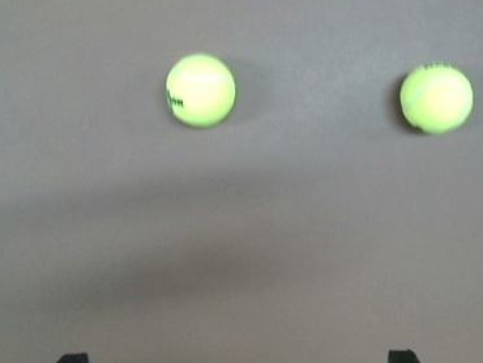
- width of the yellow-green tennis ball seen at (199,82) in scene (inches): 2.6
